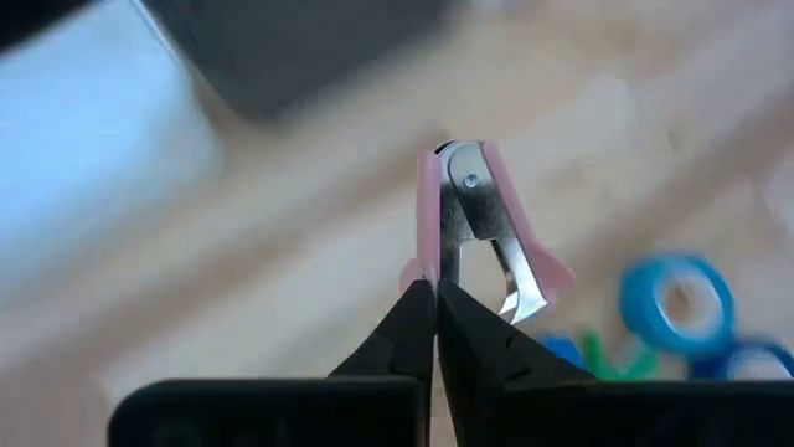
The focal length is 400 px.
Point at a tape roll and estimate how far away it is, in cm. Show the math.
Position in the image: (676, 299)
Edges: (676, 253), (676, 352)
Span in the image = 352 - 253 = 99 px
True span ~ 6.2 cm
Distance = focal length * true span / span in the image = 400 * 6.2 / 99 = 25.1 cm
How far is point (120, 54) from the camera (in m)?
0.276
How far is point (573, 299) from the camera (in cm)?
27.0
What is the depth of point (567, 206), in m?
0.284
